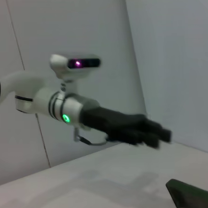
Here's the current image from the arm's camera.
Question: Which has the lower depth value, the case at pixel x=207, y=200 or the surface at x=36, y=23?
[A] the surface at x=36, y=23
[B] the case at pixel x=207, y=200
Answer: B

Question: Which has the lower depth value, the surface at x=100, y=159 or the surface at x=174, y=7?
[A] the surface at x=100, y=159
[B] the surface at x=174, y=7
Answer: B

Question: Which has the lower depth value, the surface at x=123, y=102 or the surface at x=150, y=163?
[A] the surface at x=150, y=163
[B] the surface at x=123, y=102
Answer: A

Question: Please report the distance between the lens and the surface at x=61, y=193.
[A] 41.4 inches
[B] 29.0 inches
Answer: B

Question: Tell me how far into the scene the surface at x=160, y=170 sits, measured from the camera.
[A] 44.7 inches
[B] 20.1 inches
[C] 29.9 inches
[D] 66.6 inches
Answer: C

Question: Based on this photo, what's the distance between the surface at x=123, y=102 and the case at pixel x=207, y=200?
[A] 42.4 inches
[B] 24.9 inches
[C] 72.1 inches
Answer: B

